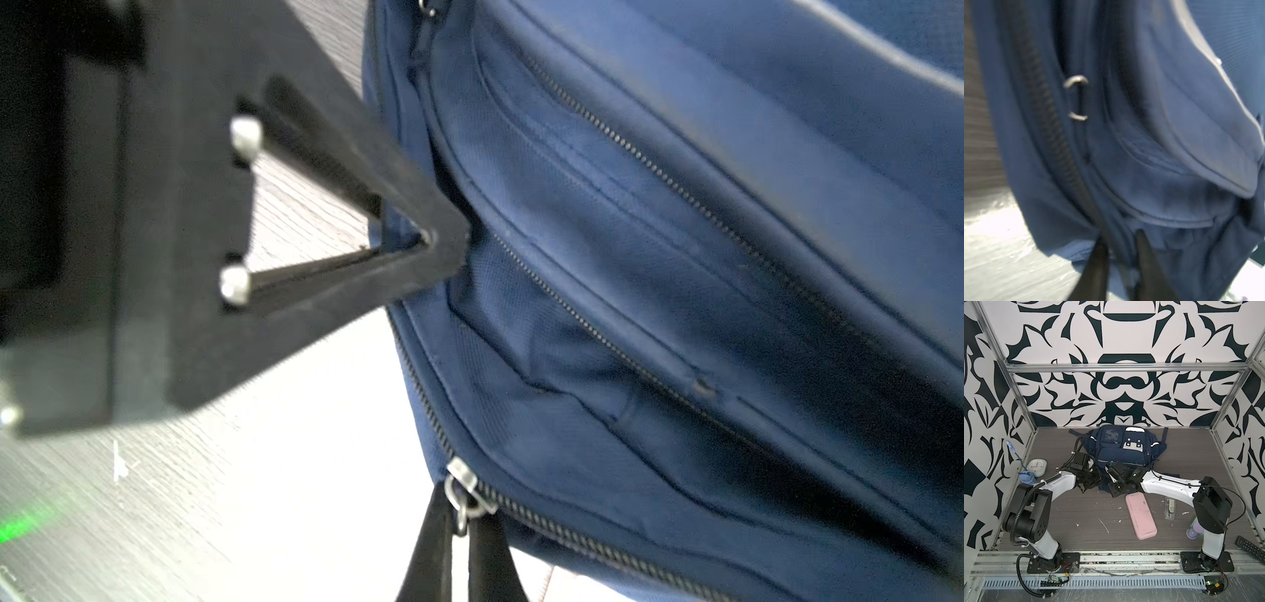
Check the photo: how much farther is pixel (377, 378) than pixel (314, 299)?
A) 2.0 inches
B) 4.1 inches
B
How far is it from pixel (86, 545) over to pixel (377, 378)?
A) 20.3 inches
B) 5.0 inches
C) 12.7 inches
D) 8.0 inches
D
In this photo, does pixel (396, 193) lie less than 7 inches from the point the shot was taken from?
A) No
B) Yes
B
Give the depth of pixel (184, 546) relative to the camera.
A) 7.3 inches
B) 3.5 inches
A
Which lies at a shorter distance from the camera: pixel (444, 274) or pixel (152, 459)?
A) pixel (444, 274)
B) pixel (152, 459)
A
